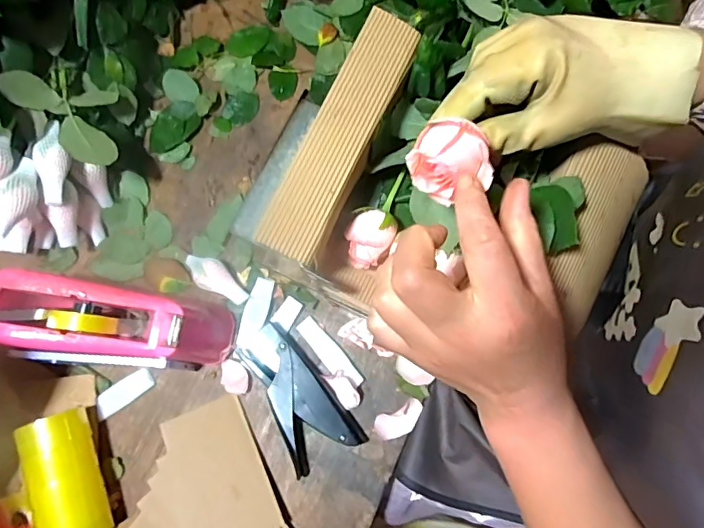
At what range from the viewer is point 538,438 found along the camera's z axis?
0.272 metres

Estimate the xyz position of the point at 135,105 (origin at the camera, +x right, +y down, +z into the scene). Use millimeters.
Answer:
(-243, -179, 540)

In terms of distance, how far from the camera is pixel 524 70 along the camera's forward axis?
0.280 metres

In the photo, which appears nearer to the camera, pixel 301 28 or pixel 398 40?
pixel 398 40

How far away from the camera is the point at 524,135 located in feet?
0.995

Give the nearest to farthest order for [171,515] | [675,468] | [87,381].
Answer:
[675,468]
[171,515]
[87,381]

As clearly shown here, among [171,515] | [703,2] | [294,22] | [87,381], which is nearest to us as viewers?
[703,2]

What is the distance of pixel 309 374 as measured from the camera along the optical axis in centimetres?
49.3

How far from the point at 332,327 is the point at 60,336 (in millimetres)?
257

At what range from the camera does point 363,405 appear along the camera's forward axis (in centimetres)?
49.9

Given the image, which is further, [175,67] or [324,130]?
[175,67]

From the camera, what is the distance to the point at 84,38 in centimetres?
48.1

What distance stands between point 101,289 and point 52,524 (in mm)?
211

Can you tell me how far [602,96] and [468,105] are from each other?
0.286 ft

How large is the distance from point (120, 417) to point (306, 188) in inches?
13.20

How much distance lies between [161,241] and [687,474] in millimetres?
504

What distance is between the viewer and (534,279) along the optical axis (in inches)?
10.39

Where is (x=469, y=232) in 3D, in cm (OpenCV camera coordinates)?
(5.9, -1.6, 23.8)

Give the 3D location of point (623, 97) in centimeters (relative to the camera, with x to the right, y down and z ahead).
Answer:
(17.4, -10.7, 29.9)

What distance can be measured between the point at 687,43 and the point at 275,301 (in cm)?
41.7

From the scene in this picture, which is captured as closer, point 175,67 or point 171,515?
point 171,515

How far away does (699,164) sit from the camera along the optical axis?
270 millimetres

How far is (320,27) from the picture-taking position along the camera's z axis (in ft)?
1.896
